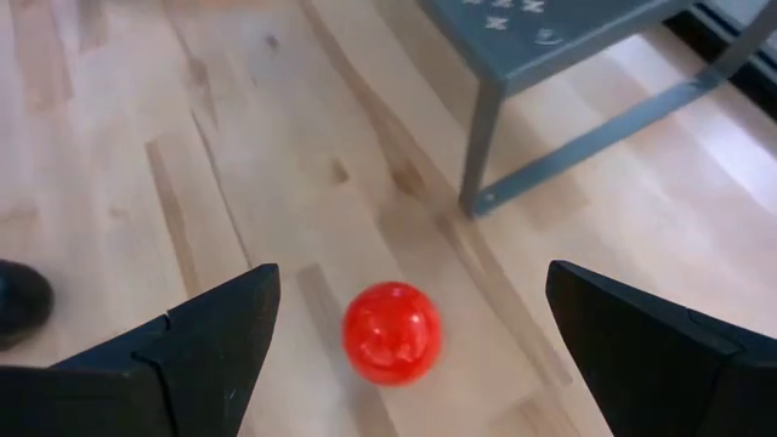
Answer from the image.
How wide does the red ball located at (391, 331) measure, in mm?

52 mm

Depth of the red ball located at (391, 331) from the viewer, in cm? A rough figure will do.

20 cm

